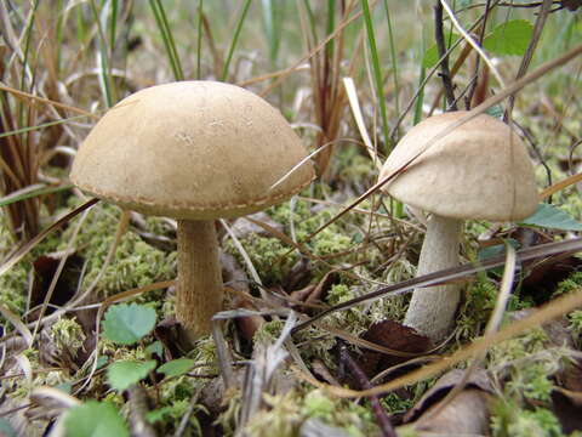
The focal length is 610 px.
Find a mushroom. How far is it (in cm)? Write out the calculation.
Location: (194, 171)
Edge pixels: (160, 86), (221, 305)
Apparent span = √((221 − 160)² + (305 − 86)²) = 227 px
True span ≈ 7.2 cm
Depth = focal length × true span / apparent span = 610 × 7.2 / 227 = 19.3 cm
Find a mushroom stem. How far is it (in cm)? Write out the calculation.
Location: (441, 296)
Edge pixels: (428, 336), (445, 217)
Apparent span = √((445 − 428)² + (336 − 217)²) = 120 px
True span ≈ 4.3 cm
Depth = focal length × true span / apparent span = 610 × 4.3 / 120 = 21.9 cm
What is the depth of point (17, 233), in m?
0.287
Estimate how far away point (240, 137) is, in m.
0.194
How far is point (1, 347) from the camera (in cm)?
24.4
